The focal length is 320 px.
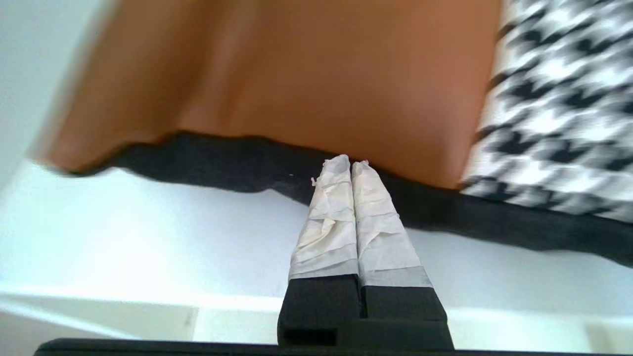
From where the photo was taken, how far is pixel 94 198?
0.19m

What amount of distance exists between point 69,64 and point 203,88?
131mm

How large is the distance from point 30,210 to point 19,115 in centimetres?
6.3

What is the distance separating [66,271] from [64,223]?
0.091 ft

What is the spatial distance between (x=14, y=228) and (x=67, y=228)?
3.0cm

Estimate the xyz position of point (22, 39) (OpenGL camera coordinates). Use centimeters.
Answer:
(-18.7, 9.1, -20.1)

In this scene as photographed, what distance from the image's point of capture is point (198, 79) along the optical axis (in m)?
0.17

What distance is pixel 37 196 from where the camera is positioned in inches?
7.60

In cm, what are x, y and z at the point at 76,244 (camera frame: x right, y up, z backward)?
(-14.1, -3.6, -18.5)

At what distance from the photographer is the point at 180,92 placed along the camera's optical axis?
16.9 cm

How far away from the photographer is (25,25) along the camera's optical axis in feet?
0.67

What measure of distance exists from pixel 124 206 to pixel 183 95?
7.9cm

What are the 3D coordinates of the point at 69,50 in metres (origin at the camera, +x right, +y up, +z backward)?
(-0.177, 0.094, -0.225)

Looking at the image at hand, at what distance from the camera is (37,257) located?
7.16 inches

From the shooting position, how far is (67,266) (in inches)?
7.17

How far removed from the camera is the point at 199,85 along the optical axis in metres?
0.17

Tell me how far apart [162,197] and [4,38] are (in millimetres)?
135

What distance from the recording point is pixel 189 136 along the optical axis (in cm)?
17.0
